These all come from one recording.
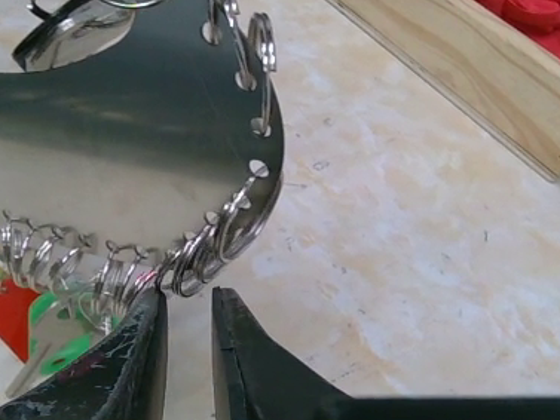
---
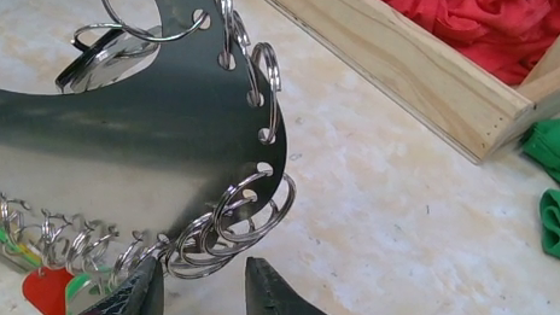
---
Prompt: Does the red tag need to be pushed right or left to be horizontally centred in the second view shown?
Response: Right

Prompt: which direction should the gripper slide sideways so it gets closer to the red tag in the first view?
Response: Left

